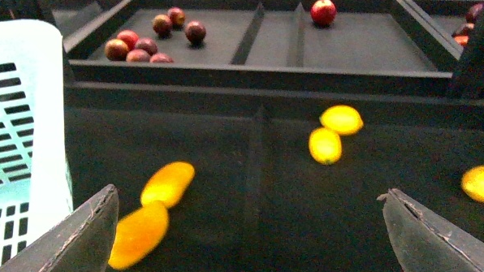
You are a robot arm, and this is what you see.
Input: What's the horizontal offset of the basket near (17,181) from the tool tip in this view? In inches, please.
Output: Left by 9.8 inches
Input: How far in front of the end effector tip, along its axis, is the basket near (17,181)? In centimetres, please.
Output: 21.4 centimetres
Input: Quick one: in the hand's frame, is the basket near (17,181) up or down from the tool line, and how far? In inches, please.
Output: Down by 6.8 inches
